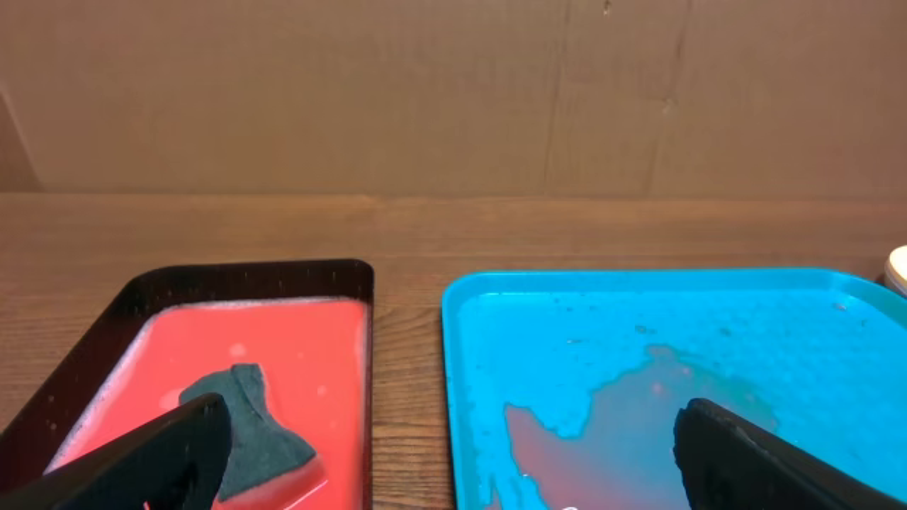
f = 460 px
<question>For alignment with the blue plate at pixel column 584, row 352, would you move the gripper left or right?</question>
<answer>Right</answer>
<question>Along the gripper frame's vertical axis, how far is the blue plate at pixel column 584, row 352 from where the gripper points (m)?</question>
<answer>Down 0.151 m</answer>
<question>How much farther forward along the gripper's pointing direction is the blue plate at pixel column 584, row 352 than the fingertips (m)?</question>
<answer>0.216 m</answer>
